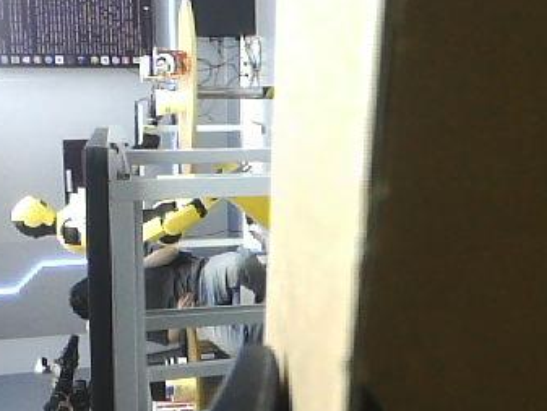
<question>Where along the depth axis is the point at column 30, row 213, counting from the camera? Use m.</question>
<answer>3.529 m</answer>
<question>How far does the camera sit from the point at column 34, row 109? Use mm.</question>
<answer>5709 mm</answer>
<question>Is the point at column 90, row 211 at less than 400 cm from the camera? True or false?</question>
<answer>True</answer>
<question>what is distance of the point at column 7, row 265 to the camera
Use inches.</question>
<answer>231.3 in</answer>
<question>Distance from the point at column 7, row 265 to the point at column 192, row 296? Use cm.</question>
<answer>242.9 cm</answer>
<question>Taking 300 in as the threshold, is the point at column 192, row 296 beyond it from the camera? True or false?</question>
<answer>False</answer>
